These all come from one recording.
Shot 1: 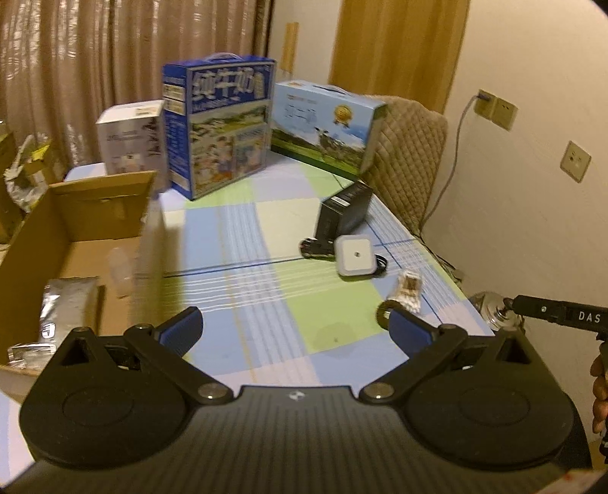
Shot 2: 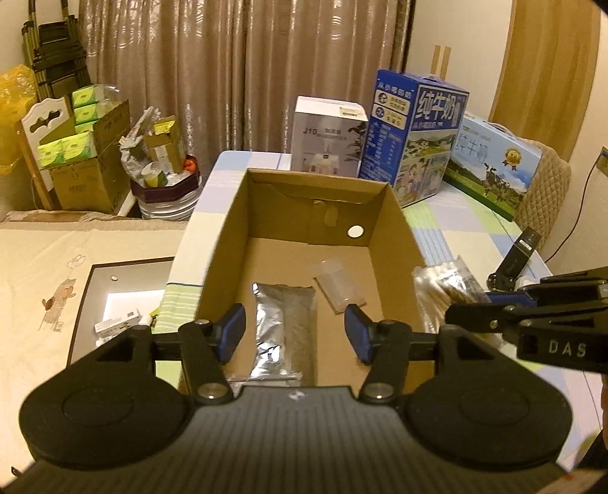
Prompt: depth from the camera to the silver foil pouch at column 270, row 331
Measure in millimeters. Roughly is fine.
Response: 284 millimetres

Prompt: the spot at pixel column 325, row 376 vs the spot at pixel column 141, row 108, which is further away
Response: the spot at pixel column 141, row 108

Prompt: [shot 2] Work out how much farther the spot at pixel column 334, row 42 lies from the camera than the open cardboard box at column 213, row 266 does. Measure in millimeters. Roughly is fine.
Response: 944 millimetres

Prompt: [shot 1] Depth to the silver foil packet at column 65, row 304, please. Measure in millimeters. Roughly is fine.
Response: 272 millimetres

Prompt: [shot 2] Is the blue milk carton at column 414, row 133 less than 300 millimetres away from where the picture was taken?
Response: no

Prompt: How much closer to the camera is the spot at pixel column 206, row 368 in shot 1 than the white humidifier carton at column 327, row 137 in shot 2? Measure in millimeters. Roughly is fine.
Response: 190 millimetres

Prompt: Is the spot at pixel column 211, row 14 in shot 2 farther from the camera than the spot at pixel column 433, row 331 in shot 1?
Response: yes

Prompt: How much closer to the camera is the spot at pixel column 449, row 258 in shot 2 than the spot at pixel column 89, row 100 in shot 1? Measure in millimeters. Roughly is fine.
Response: 636 millimetres

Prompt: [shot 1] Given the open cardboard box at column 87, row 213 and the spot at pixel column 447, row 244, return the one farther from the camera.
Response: the spot at pixel column 447, row 244

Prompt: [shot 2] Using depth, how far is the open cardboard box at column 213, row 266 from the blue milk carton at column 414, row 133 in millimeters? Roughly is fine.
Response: 410 millimetres

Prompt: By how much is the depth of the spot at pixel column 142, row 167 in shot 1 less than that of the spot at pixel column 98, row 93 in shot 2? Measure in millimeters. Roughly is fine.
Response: 401 millimetres

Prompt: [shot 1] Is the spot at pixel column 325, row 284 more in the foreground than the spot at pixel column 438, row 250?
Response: yes

